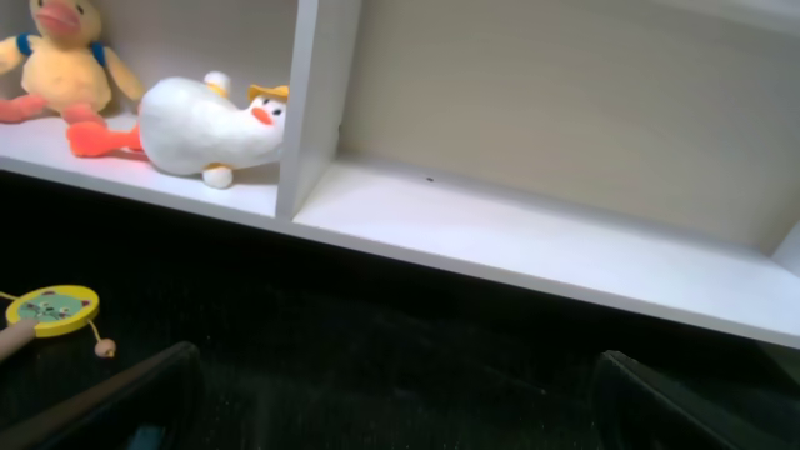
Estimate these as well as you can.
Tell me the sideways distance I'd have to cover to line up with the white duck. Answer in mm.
left: 150

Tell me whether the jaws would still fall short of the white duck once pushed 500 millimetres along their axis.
no

